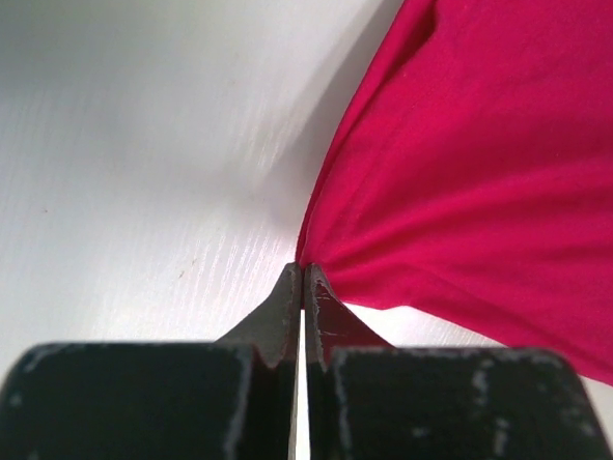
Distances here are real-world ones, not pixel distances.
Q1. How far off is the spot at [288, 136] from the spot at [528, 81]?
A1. 10.1 cm

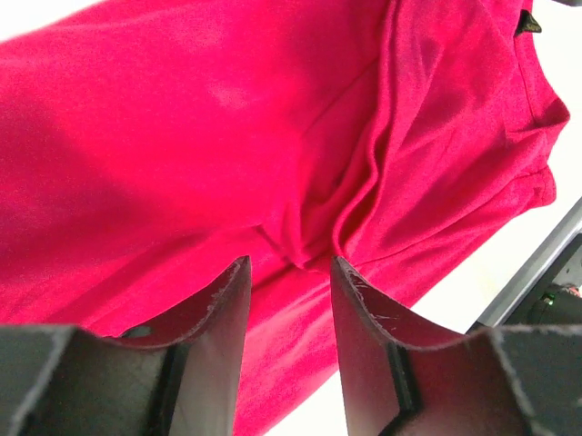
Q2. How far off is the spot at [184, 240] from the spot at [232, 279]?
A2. 4.6 cm

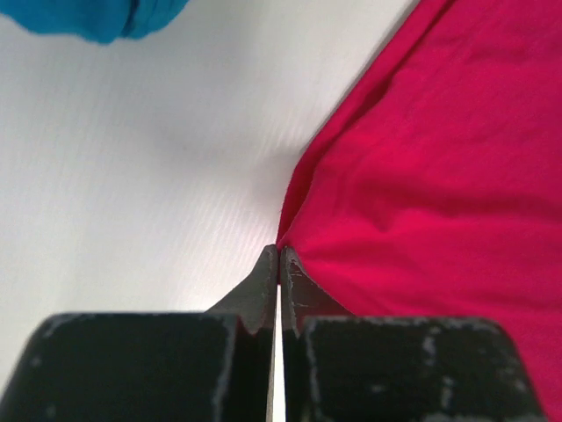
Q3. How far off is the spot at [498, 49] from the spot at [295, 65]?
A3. 9.8 cm

